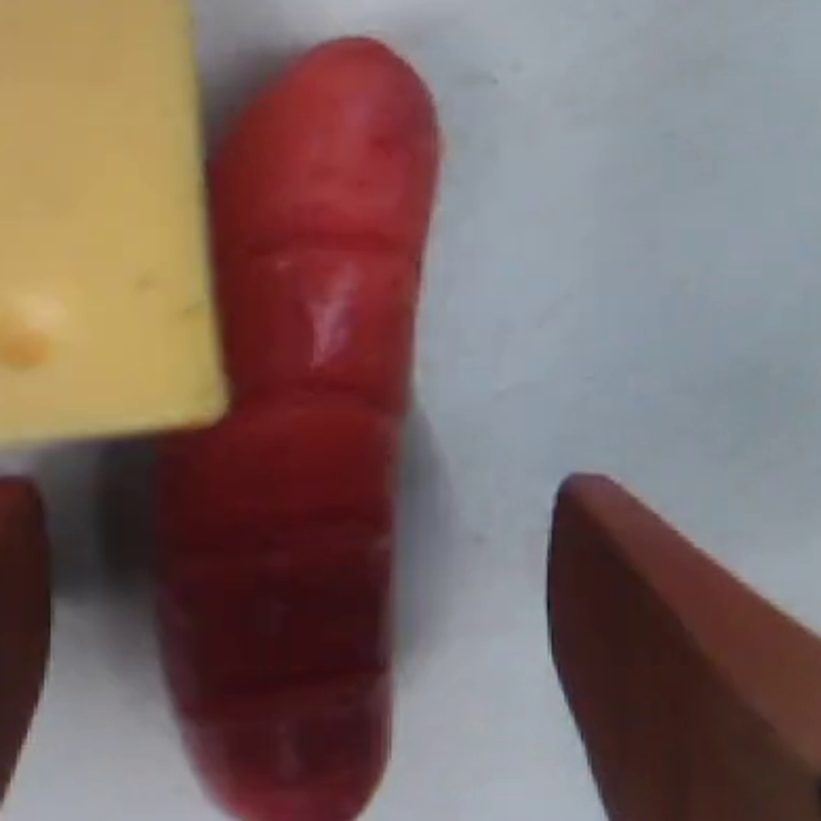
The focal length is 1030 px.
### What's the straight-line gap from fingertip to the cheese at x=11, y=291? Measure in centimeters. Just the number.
5

